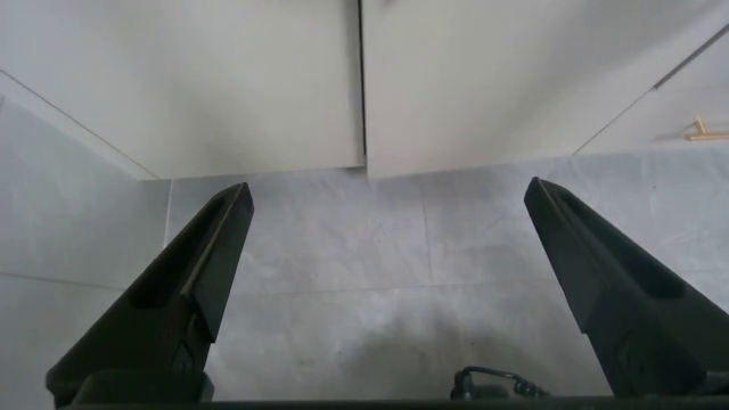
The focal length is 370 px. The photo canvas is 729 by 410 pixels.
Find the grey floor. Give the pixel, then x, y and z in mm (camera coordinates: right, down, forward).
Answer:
(376,273), at (27, 118, 695)

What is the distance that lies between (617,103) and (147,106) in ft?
1.85

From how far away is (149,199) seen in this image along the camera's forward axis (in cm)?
68.1

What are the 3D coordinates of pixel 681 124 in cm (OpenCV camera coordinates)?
(45.1, -12.2, 51.0)

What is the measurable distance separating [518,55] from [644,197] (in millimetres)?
558

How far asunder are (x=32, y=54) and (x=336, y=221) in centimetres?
48.8

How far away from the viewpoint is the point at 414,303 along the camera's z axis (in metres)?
0.68

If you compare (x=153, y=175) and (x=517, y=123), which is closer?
(x=517, y=123)

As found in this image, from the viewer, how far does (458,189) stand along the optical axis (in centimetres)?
73.4

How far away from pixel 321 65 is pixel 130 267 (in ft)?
1.69

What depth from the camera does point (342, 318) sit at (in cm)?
67.3

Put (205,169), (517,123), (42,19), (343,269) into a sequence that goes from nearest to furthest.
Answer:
(42,19), (517,123), (205,169), (343,269)

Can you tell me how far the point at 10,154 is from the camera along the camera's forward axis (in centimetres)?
43.2

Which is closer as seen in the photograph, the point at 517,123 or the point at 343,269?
the point at 517,123

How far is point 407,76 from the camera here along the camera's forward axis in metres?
0.39

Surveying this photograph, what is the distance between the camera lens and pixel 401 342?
0.66 m

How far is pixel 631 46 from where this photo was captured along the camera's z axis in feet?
1.15

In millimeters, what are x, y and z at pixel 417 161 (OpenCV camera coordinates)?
(90, -80, 598)
